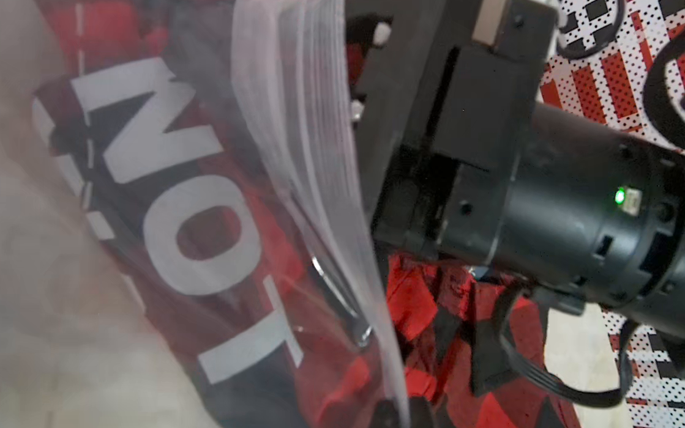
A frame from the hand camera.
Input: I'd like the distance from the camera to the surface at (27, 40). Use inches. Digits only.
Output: 5.8
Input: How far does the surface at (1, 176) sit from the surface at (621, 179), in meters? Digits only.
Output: 0.181
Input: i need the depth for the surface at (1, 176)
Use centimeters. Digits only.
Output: 13.8
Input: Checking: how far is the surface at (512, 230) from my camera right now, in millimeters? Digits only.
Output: 110
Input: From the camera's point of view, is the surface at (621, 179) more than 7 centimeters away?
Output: Yes.
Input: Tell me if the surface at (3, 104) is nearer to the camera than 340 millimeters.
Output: Yes.
